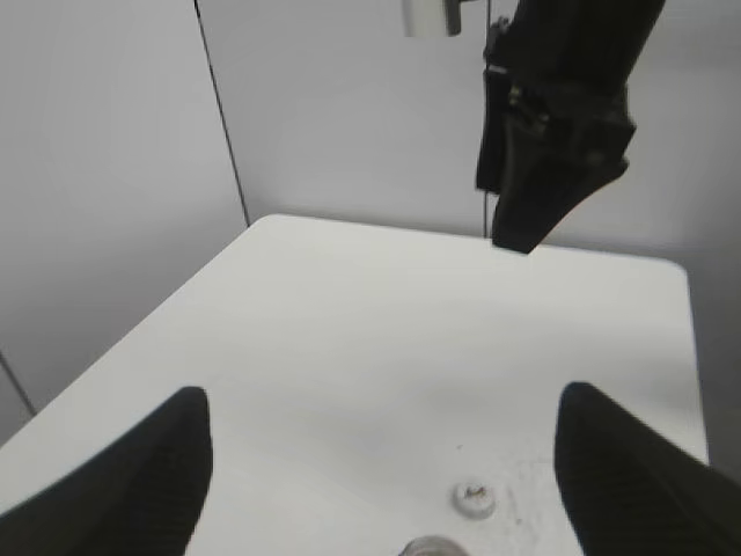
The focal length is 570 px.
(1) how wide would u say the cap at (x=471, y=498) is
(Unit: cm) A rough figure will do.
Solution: Probably around 3 cm.
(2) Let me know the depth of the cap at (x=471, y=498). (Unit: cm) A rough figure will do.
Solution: Estimated at 44 cm.
